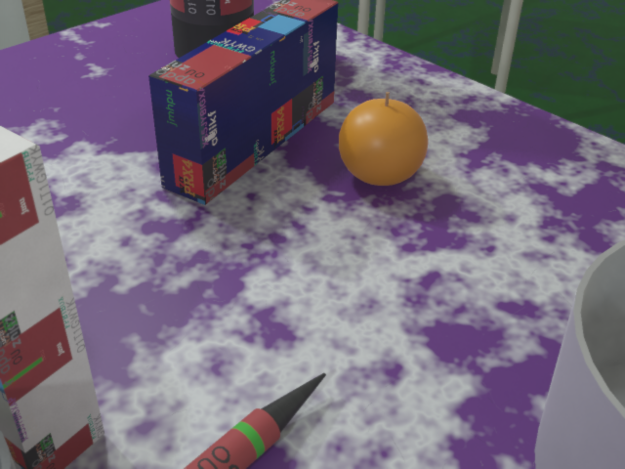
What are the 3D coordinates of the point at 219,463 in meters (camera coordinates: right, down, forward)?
(-0.043, 0.105, 0.357)

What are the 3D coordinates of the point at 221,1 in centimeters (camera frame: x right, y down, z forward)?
(-7.9, -20.2, 67.4)

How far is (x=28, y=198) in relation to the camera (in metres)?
0.290

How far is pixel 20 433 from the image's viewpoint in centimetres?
33.7

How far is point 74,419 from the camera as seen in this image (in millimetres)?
365

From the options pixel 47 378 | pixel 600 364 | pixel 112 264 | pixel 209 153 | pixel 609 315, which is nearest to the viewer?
pixel 47 378

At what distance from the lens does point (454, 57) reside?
2.540 m

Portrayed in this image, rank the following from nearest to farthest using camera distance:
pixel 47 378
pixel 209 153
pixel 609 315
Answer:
pixel 47 378 → pixel 609 315 → pixel 209 153

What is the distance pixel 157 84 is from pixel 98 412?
0.222 metres

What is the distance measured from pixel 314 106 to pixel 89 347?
28.9 centimetres

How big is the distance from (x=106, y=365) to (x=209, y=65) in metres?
0.209

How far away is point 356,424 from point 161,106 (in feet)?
0.809

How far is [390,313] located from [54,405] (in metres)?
0.201

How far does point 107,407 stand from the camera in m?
0.403

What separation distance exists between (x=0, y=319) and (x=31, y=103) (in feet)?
1.293

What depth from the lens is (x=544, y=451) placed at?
0.363m

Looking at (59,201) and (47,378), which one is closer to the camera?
(47,378)

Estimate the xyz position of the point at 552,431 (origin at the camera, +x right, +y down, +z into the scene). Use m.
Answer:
(0.108, 0.089, 0.351)

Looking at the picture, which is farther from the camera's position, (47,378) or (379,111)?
(379,111)

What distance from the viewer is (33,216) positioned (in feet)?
0.970

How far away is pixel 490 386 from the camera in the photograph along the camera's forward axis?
1.379 ft

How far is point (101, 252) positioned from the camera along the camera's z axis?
1.643ft
